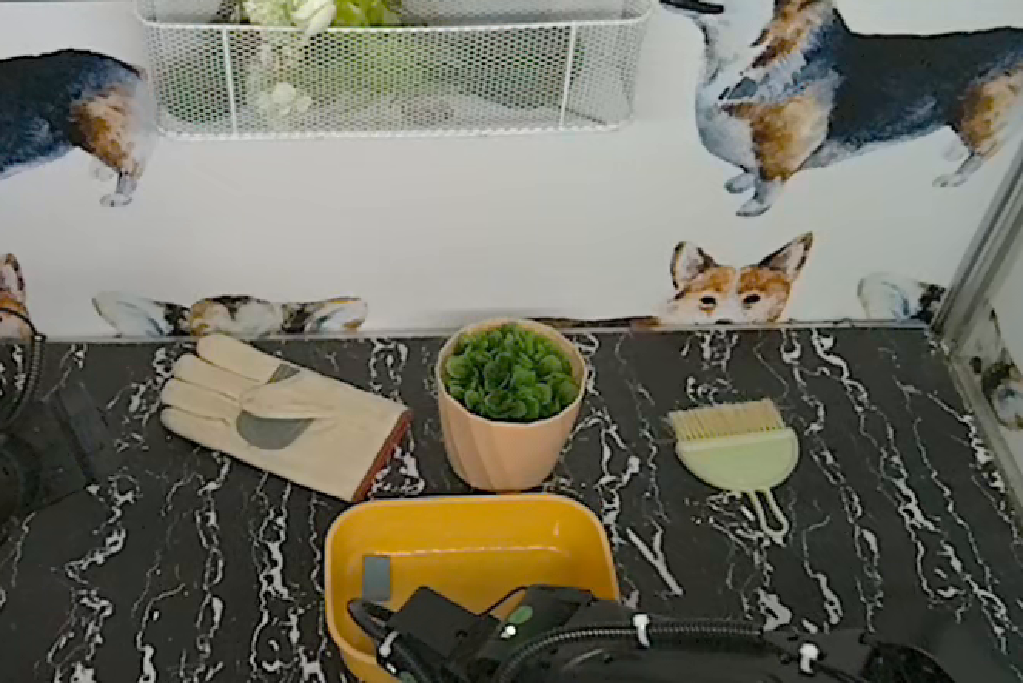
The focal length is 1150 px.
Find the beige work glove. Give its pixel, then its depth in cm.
(230, 397), 117.4 cm
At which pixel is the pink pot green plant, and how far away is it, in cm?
(510, 392), 104.3 cm
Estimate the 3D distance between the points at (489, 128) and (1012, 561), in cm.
62.7
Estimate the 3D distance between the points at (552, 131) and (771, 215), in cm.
35.4
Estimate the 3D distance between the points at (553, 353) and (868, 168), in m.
0.377
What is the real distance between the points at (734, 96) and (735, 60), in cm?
3.9
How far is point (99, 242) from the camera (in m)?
1.179
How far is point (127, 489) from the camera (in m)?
1.121
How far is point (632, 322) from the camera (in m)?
1.273
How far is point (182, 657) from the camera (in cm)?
99.4
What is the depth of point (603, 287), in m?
1.246
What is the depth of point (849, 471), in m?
1.128
